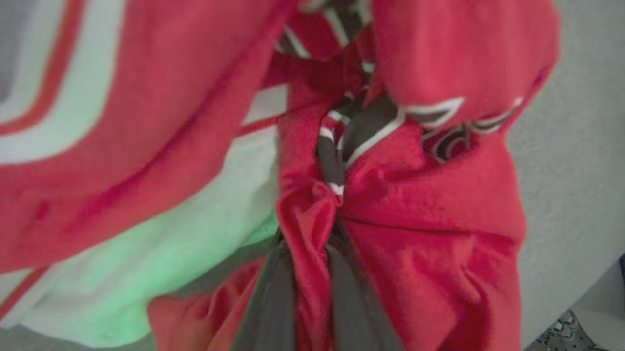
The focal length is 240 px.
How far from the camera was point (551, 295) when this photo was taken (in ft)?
0.554

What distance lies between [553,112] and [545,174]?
4.5 centimetres

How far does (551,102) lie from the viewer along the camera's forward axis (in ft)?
0.530

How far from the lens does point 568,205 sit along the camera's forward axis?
0.168 m

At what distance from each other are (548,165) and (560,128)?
0.031 meters

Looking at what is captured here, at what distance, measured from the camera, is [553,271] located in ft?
0.549

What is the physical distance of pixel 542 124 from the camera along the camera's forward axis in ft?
0.522

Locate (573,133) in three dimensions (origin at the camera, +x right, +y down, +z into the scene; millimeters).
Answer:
(197, -25, 168)

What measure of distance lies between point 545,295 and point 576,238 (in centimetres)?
5.1

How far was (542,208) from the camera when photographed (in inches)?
6.32

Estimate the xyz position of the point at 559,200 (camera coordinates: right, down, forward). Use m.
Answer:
(0.180, 0.024, 0.165)

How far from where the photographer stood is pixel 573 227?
171mm

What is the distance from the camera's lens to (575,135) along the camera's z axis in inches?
6.65

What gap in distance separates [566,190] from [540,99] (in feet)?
0.233

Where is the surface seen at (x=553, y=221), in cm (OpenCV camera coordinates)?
(17.5, 3.9, 16.4)

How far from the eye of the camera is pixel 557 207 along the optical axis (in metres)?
0.165
